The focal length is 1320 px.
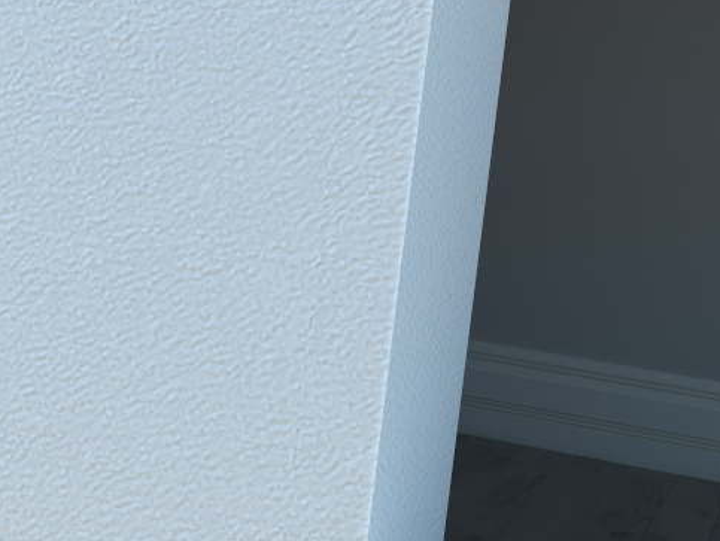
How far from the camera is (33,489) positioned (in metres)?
1.05

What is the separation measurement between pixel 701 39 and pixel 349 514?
162 inches

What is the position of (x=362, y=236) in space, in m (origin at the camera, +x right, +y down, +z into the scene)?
(0.00, -0.02, 0.94)

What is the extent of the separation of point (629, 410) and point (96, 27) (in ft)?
13.5

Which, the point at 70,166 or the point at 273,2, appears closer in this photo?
the point at 273,2

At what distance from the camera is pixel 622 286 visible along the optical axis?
4899mm

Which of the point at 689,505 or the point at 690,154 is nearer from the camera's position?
the point at 689,505

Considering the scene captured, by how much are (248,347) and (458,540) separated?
2910 mm

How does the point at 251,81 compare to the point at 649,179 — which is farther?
the point at 649,179

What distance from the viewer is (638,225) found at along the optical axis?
4861 mm

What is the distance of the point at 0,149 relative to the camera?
41.1 inches

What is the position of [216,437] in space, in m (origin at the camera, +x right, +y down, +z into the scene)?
(-0.10, 0.12, 0.99)

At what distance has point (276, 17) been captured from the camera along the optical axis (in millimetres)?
956

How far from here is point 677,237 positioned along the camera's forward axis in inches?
190

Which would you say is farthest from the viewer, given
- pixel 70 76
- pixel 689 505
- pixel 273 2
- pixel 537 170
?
pixel 537 170

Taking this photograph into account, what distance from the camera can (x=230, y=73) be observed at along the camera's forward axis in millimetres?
971

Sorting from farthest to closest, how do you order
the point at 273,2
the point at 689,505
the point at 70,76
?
the point at 689,505 → the point at 70,76 → the point at 273,2

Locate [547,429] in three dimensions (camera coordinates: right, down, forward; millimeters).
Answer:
(708, 598, 4993)

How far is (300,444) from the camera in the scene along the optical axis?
0.97 m

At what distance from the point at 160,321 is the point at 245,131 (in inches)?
6.1

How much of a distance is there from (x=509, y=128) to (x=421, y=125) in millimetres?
4147

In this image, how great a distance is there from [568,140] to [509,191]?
0.30 metres

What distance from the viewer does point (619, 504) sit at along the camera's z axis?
4.33 m
